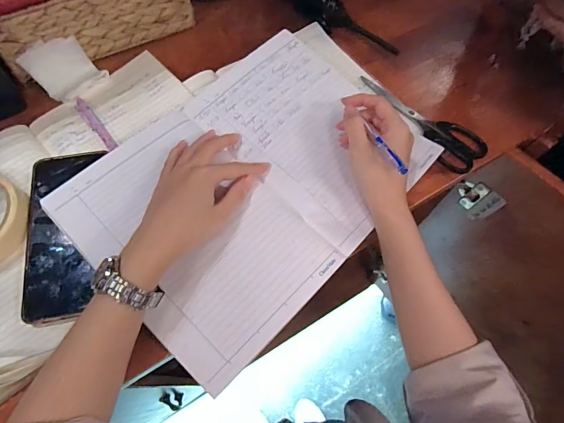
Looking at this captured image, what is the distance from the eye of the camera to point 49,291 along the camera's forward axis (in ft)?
1.05

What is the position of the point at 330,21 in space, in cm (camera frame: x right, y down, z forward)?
(6.7, -25.9, 48.2)

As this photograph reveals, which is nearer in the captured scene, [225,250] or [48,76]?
[225,250]

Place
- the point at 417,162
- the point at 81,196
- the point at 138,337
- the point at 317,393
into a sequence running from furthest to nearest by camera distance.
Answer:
the point at 317,393
the point at 417,162
the point at 81,196
the point at 138,337

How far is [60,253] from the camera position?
12.95 inches

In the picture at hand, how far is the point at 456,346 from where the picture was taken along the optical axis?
325 millimetres

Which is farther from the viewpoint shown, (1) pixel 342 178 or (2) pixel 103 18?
(2) pixel 103 18

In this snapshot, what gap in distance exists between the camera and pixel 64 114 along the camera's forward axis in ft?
1.34

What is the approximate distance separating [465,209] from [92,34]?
57.6 cm

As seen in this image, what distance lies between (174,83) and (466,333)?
414 millimetres

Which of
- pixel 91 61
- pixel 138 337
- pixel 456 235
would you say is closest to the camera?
pixel 138 337

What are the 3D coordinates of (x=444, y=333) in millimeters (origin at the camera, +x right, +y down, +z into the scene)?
(151, 114, 329)

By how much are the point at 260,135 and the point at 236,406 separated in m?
1.09

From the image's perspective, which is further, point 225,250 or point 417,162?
point 417,162

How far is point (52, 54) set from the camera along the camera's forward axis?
0.42m

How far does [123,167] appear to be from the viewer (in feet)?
1.20

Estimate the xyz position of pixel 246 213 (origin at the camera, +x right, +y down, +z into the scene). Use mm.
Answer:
(-35, 2, 350)

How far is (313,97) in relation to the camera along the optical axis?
41.0 centimetres

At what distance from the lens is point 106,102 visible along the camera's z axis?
416 millimetres

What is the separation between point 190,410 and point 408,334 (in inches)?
41.71

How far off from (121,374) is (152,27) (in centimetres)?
41.8

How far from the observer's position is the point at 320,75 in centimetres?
42.5

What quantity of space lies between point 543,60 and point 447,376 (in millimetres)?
432
